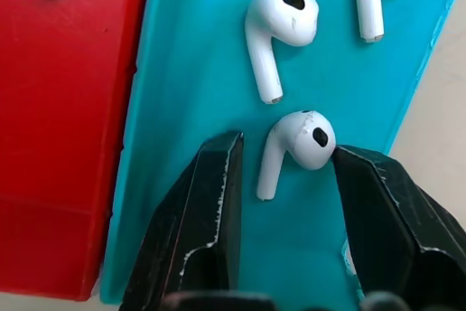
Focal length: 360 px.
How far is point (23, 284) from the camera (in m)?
0.089
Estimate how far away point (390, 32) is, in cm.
10.2
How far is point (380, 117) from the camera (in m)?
0.108
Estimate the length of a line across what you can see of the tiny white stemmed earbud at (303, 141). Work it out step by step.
Physical span ~ 2.4 cm
Edges: (260, 169), (331, 124)
Apparent span = sqrt((331 - 260)**2 + (169 - 124)**2) = 84 px
